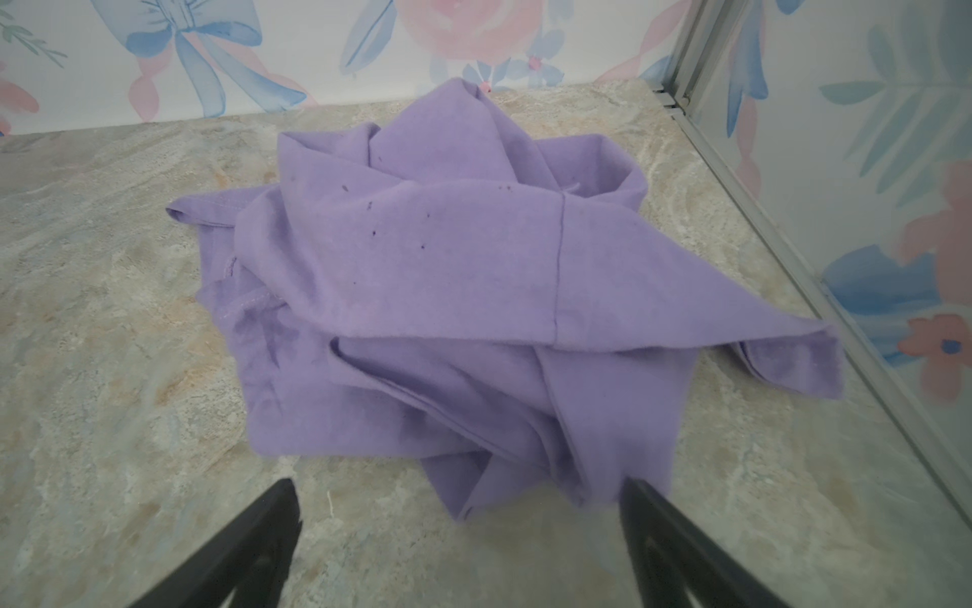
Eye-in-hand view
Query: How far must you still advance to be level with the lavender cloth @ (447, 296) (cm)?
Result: 5.8
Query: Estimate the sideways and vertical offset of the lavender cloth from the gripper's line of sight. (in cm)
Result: 0.4 left and 3.0 up
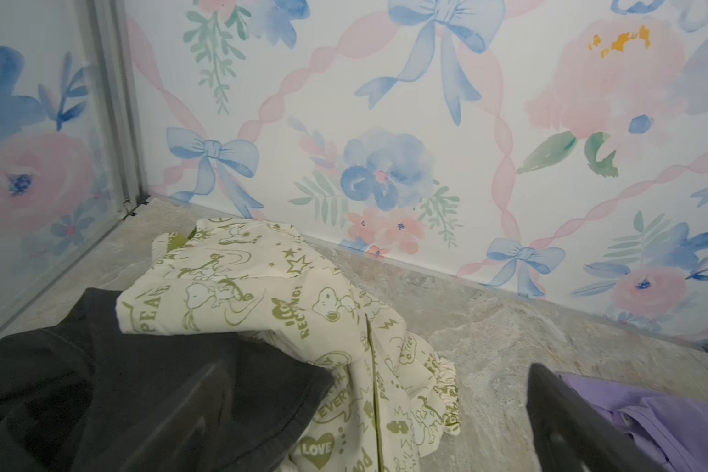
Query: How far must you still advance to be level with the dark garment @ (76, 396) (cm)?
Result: 9.9
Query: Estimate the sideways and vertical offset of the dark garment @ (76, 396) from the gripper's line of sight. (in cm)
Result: 24.0 left and 15.4 down
